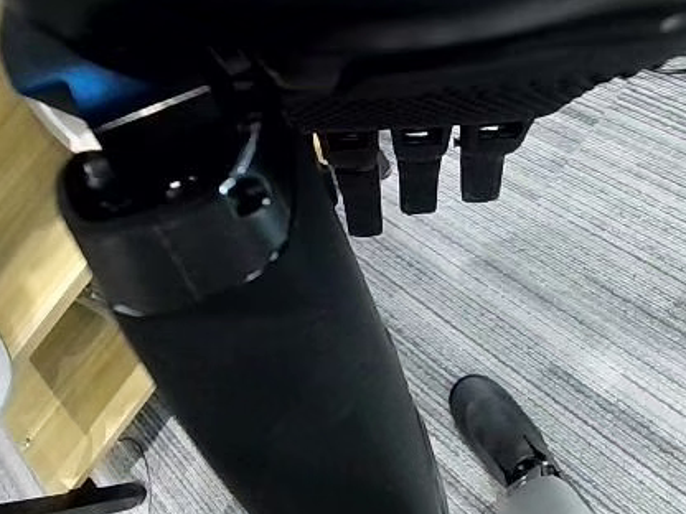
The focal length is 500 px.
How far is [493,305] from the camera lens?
605 millimetres

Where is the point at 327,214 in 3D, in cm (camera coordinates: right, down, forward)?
(-0.2, -0.6, 7.1)

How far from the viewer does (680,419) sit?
518mm

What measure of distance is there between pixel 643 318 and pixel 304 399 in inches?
23.35

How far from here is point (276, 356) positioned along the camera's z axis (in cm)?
6.9

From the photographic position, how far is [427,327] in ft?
2.043

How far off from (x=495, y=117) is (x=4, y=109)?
55.2cm

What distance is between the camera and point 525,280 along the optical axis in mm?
601

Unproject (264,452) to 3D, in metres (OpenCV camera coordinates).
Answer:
(-0.012, 0.030, 0.077)

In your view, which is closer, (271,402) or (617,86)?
(271,402)

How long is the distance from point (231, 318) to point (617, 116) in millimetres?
692

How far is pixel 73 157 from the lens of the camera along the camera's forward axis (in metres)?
0.069

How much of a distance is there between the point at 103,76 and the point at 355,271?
0.043 m

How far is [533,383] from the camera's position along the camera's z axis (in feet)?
1.867

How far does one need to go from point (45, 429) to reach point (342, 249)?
690 millimetres

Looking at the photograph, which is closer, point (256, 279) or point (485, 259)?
point (256, 279)

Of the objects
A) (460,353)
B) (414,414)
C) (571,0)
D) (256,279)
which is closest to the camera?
(571,0)

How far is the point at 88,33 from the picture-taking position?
0.052m

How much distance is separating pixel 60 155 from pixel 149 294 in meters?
0.454

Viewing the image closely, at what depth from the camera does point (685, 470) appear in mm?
505

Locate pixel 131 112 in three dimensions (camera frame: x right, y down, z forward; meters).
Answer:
(-0.026, -0.018, 0.061)

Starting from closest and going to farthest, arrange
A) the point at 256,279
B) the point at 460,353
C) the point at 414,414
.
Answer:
the point at 256,279
the point at 414,414
the point at 460,353

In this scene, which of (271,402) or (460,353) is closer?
(271,402)
